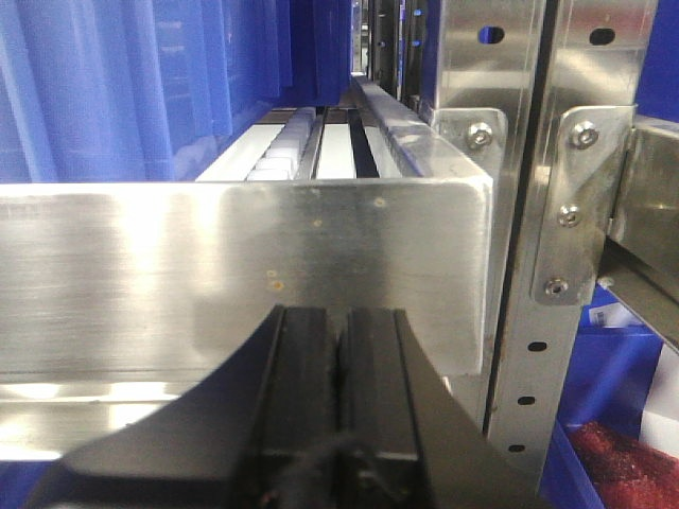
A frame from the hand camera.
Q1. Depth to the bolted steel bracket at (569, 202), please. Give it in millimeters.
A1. 298

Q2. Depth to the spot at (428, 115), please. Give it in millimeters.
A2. 288

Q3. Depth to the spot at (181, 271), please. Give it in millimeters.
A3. 167

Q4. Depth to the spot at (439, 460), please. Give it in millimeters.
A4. 65

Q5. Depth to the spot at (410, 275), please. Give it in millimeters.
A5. 166

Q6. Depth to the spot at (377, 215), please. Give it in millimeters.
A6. 159

